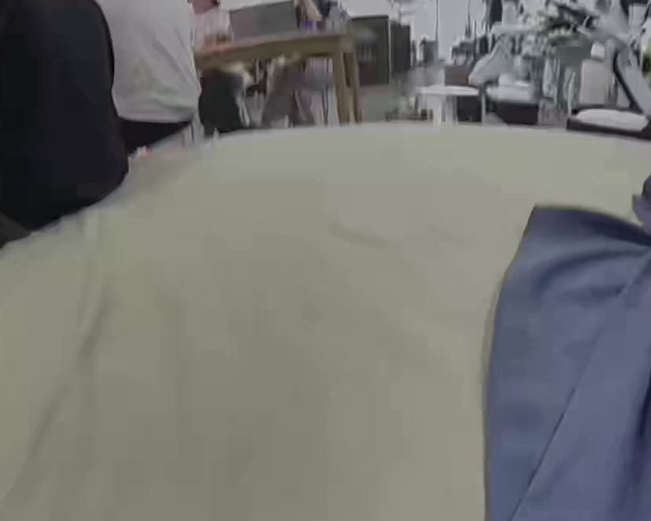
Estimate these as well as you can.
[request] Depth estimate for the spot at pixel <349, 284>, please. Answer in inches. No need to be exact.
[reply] Around 14 inches.
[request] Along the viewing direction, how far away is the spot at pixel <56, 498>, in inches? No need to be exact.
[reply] About 8 inches.
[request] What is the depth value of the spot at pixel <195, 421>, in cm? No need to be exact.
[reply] 23 centimeters from the camera.
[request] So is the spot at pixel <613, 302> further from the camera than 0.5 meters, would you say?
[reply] No
